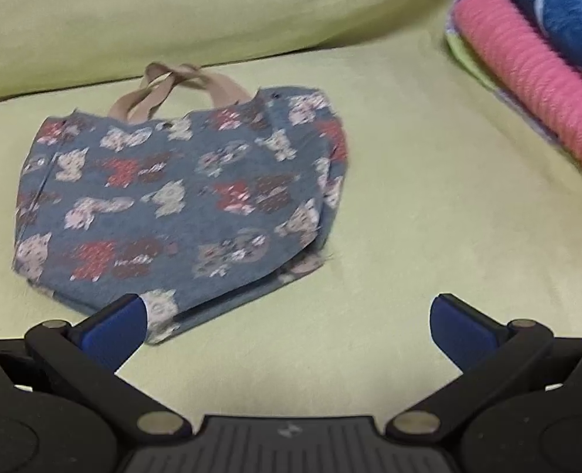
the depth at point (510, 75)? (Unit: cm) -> 52.1 cm
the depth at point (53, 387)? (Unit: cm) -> 7.5 cm
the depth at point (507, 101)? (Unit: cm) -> 55.3 cm
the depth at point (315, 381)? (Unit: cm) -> 28.0 cm
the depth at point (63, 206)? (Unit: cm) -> 34.9 cm
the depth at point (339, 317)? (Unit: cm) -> 31.4 cm
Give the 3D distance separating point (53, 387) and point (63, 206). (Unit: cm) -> 31.9 cm
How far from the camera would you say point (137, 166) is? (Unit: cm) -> 41.9 cm
